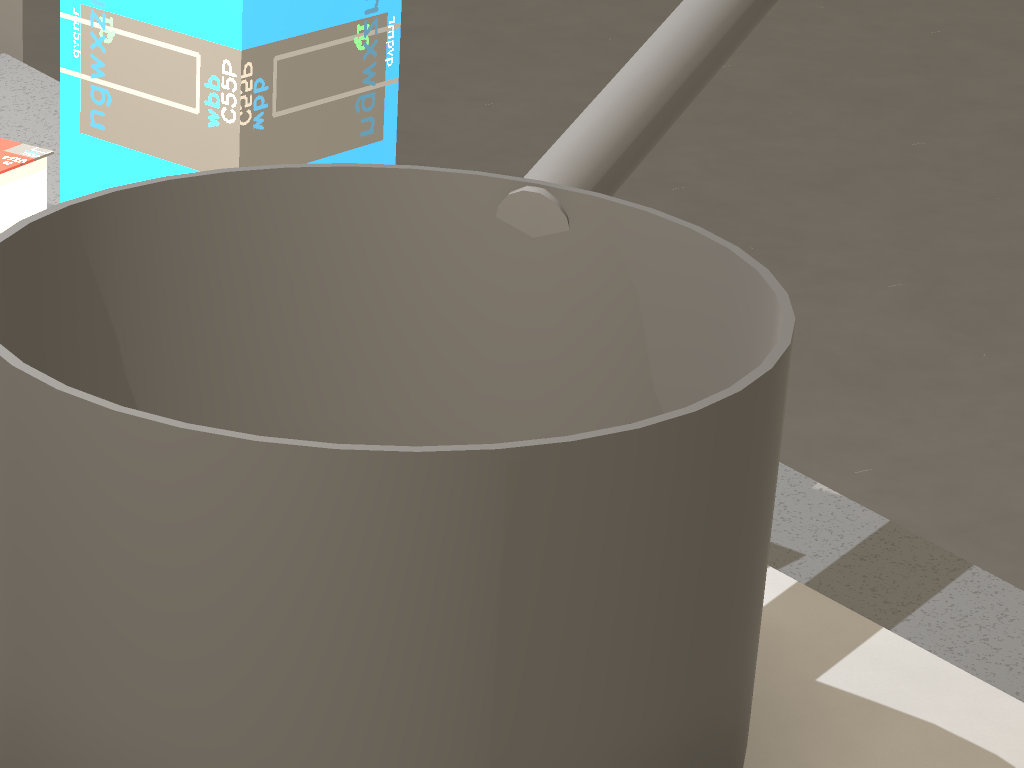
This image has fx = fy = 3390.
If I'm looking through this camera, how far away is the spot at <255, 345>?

Approx. 0.916 metres.

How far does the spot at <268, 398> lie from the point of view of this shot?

Approx. 0.923 metres.

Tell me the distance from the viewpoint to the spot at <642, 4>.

Approx. 4.141 metres.

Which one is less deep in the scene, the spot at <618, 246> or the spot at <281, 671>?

The spot at <281, 671>.

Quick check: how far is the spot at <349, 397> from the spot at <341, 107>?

Approx. 0.097 metres.

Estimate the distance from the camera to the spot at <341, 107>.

Approx. 0.978 metres.

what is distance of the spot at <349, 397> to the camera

Approx. 0.928 metres.

